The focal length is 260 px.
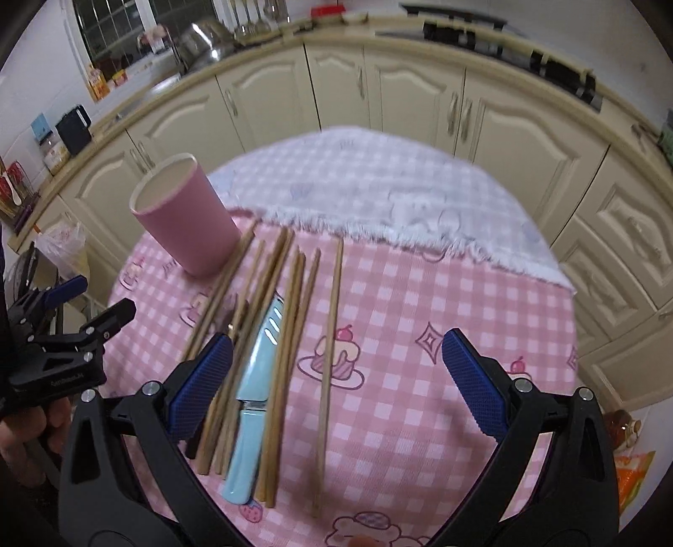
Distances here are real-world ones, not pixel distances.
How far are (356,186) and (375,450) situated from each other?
10.73 inches

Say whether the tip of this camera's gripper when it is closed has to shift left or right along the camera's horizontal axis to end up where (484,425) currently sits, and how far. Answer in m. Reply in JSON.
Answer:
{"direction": "right", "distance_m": 0.049}

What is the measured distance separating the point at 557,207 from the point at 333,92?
99.6 cm

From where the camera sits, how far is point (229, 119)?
95.9 centimetres

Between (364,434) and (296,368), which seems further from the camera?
(296,368)

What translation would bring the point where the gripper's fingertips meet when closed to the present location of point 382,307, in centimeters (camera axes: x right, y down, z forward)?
(3.6, 0.5, 8.9)

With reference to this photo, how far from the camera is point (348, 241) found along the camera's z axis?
0.856 feet

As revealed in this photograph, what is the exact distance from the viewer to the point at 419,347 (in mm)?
193

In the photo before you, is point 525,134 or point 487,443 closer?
point 487,443

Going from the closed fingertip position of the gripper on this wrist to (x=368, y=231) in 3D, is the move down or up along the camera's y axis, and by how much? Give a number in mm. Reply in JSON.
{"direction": "up", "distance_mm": 64}

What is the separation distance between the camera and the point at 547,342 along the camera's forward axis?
170mm

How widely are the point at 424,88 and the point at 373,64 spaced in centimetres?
22.6

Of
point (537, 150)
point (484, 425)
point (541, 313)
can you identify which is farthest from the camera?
point (537, 150)

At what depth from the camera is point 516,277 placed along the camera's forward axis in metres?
0.210

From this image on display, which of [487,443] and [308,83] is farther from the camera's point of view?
[308,83]

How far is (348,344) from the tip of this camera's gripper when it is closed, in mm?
82

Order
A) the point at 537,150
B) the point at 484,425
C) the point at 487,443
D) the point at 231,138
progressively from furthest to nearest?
1. the point at 231,138
2. the point at 537,150
3. the point at 487,443
4. the point at 484,425

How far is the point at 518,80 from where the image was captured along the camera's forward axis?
376mm

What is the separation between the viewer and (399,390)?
177 mm

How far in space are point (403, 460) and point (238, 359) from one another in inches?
6.19

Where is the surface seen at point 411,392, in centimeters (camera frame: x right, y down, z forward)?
(5.5, 10.2, 17.4)

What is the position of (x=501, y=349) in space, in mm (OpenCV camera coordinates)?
(137, 76, 178)

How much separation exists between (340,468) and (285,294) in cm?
15.6

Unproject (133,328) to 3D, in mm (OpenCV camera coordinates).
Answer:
(-247, 84, 232)

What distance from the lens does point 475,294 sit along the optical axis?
210 millimetres

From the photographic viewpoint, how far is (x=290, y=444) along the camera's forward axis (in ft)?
0.527

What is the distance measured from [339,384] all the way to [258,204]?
22.4cm
